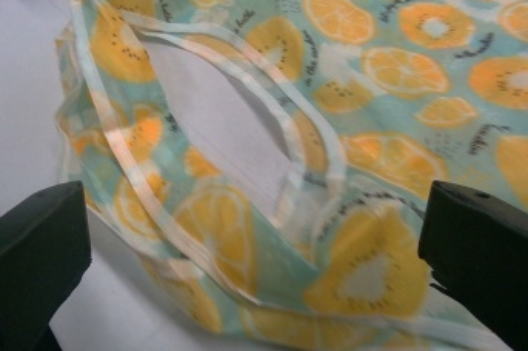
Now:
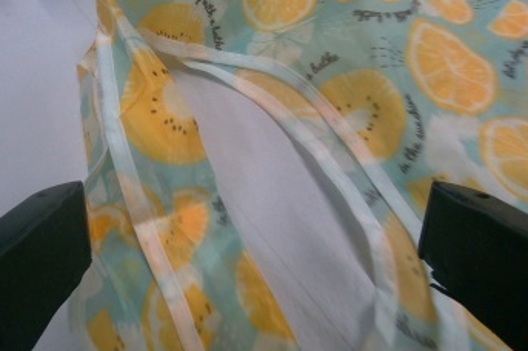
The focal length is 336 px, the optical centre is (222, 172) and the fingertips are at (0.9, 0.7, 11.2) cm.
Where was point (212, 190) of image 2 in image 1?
[164, 108]
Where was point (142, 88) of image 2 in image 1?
[105, 28]
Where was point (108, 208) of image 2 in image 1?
[85, 131]
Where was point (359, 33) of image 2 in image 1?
out of view
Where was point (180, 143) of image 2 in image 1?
[136, 67]
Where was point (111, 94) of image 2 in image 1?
[82, 36]
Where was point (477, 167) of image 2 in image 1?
[357, 73]
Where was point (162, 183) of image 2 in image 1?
[124, 97]
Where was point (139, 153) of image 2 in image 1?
[105, 73]
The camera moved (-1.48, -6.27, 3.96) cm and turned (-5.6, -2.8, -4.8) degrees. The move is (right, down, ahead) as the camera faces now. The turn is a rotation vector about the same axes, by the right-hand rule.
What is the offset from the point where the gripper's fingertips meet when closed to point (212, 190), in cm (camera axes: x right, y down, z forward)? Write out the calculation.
In image 1: (164, 108)
Lens distortion: small
Without the rotation = (164, 108) rotated by (5.6, 2.8, 4.8) degrees = (187, 70)
Parallax in y = 70 − 190 = -120 px
Pixels from centre = 70 − 172 = -102 px
Depth = (focal length × move down − pixels from centre × move ahead) / parallax = (336 × (-6.27) − (-102) × 3.96) / (-120) = (-2106.72 − (-403.92)) / (-120) = -1702.8 / (-120) = 14.2 cm
Right of the camera = (x − centre x) × depth / focal length = (212 − 222) × 14.2 / 336 = -0.4 cm
Down from the camera = (y − centre y) × depth / focal length = (190 − 172) × 14.2 / 336 = 0.8 cm
Offset = (right, down, depth) − fingertips = (-0.4, 0.8, 14.2) − (0.9, 0.7, 11.2) = (-1.3, 0.1, 3.0) cm
Is that point where the fingertips would close? no
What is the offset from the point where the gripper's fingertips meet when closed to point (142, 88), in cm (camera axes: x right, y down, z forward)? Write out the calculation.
In image 1: (105, 28)
Lens distortion: small
Without the rotation = (105, 28) rotated by (5.6, 2.8, 4.8) degrees = (132, -19)
Parallax in y = -19 − 88 = -107 px
Pixels from centre = -19 − 172 = -191 px
Depth = (focal length × move down − pixels from centre × move ahead) / parallax = (336 × (-6.27) − (-191) × 3.96) / (-107) = (-2106.72 − (-756.36)) / (-107) = -1350.36 / (-107) = 12.6 cm
Right of the camera = (x − centre x) × depth / focal length = (142 − 222) × 12.6 / 336 = -3.0 cm
Down from the camera = (y − centre y) × depth / focal length = (88 − 172) × 12.6 / 336 = -3.1 cm
Offset = (right, down, depth) − fingertips = (-3.0, -3.1, 12.6) − (0.9, 0.7, 11.2) = (-3.9, -3.8, 1.4) cm
Is that point where the fingertips would close? no
